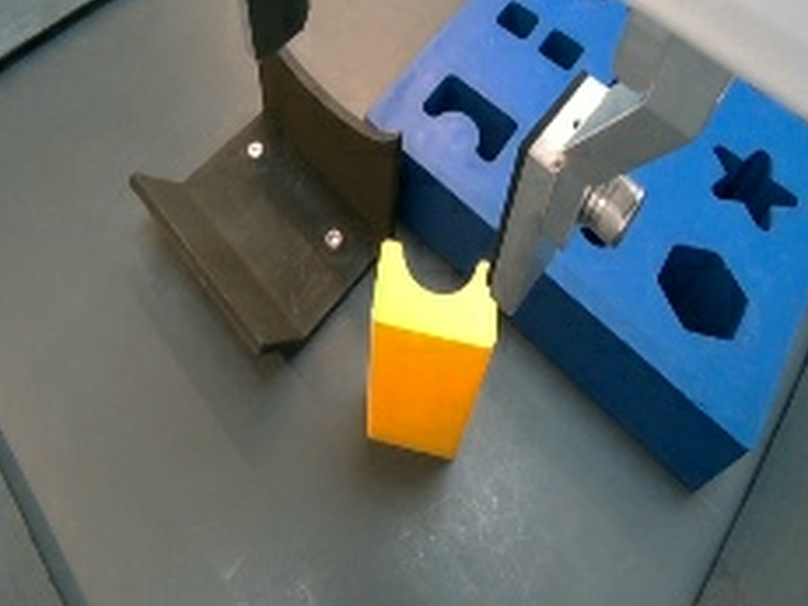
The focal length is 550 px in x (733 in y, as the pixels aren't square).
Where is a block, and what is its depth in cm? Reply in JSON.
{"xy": [431, 355], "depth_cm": 21.8}
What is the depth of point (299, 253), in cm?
33.2
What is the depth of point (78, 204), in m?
0.354
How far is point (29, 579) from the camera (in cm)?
24.4
